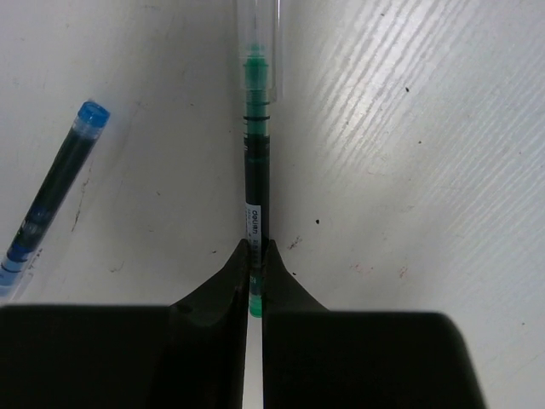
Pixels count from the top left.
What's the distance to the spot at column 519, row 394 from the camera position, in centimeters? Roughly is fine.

18

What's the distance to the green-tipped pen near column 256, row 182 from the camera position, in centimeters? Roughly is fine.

13

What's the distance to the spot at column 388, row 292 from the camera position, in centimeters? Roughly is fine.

16

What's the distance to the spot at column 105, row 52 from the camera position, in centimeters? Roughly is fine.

12

